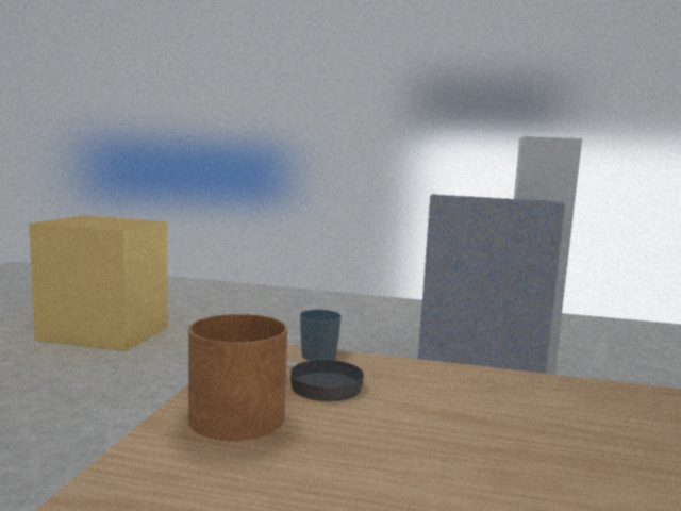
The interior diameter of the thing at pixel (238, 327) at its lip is 5.0 inches.
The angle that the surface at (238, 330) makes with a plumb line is 0°.
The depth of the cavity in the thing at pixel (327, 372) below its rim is 0.9 inches.
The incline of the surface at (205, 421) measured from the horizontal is 90°.
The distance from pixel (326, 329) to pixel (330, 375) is 3.5 inches.
